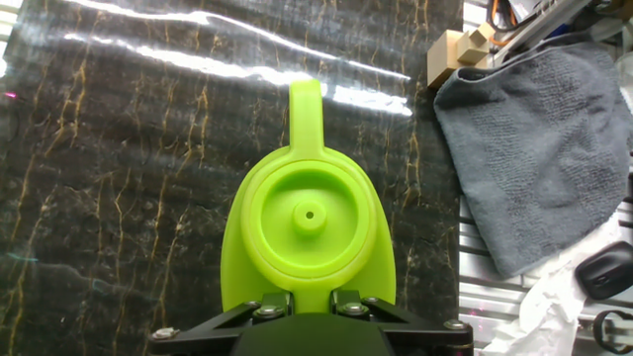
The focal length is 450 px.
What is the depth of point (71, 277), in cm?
49.3
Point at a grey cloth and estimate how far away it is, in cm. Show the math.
Pixel: (535, 119)
Edges: (514, 59), (578, 240)
Size in pixels = sqrt((578 - 514)^2 + (240 - 59)^2) = 192 px
Physical size: about 27.6 cm
Depth = focal length * physical size / size in pixels = 450 * 27.6 / 192 = 64.7 cm
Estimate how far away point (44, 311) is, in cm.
47.8
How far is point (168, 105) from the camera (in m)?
0.568
